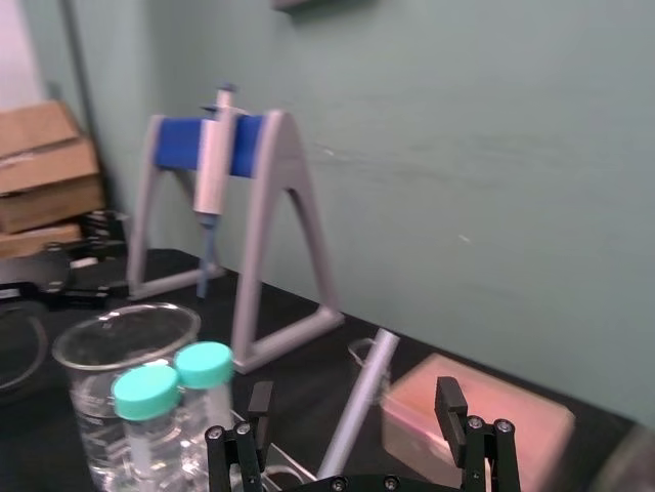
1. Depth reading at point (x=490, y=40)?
Roughly 0.60 metres
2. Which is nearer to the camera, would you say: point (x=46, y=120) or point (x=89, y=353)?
Point (x=89, y=353)
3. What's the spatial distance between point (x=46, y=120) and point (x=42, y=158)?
Roughly 0.15 metres
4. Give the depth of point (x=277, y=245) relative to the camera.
Roughly 1.07 metres
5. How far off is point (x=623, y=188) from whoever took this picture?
Roughly 0.54 metres
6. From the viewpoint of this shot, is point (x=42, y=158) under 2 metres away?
Yes
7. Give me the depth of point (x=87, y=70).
Roughly 1.63 metres
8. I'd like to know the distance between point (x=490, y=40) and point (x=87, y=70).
Roughly 1.66 metres
